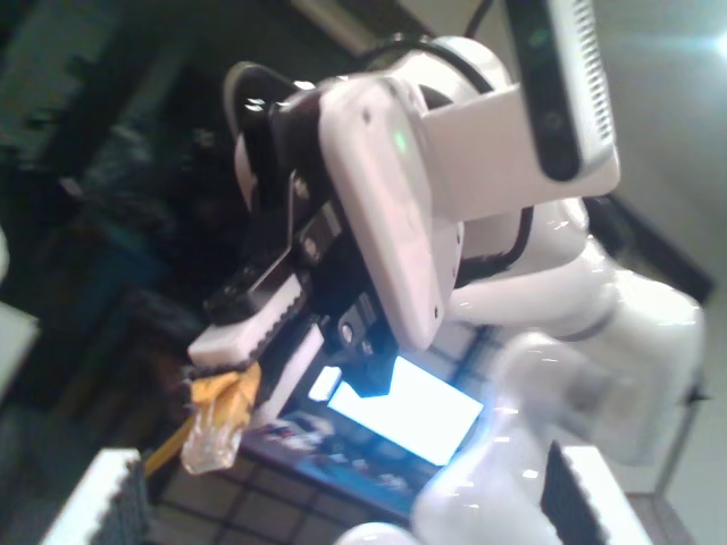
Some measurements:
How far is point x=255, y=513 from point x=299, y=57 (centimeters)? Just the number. 162.7
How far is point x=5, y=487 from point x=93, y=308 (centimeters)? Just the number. 64.4
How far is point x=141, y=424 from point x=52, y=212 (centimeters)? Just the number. 70.5
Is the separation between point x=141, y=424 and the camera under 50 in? no
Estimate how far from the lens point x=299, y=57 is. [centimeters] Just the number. 234.9
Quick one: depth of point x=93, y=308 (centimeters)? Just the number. 220.9
